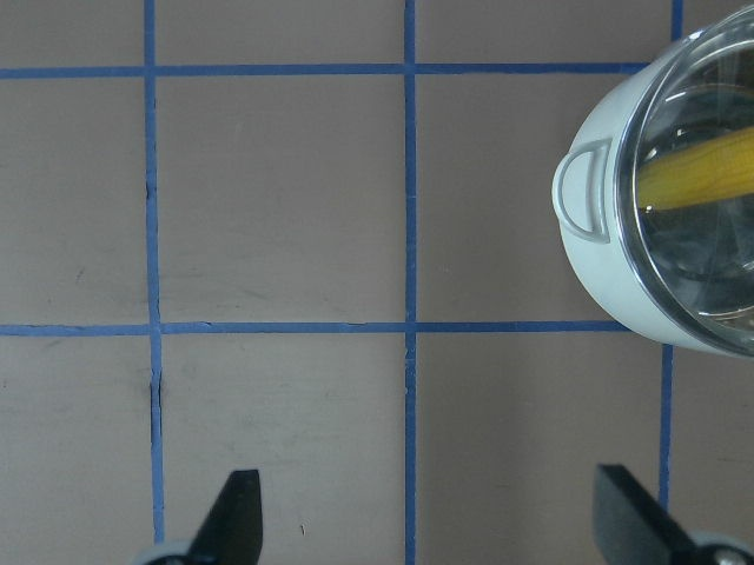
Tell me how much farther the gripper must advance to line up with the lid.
27.7 centimeters or so.
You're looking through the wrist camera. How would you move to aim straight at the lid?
Translate 22.7 centimeters to the right and 12.7 centimeters up.
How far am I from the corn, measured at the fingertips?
roughly 37.9 centimeters
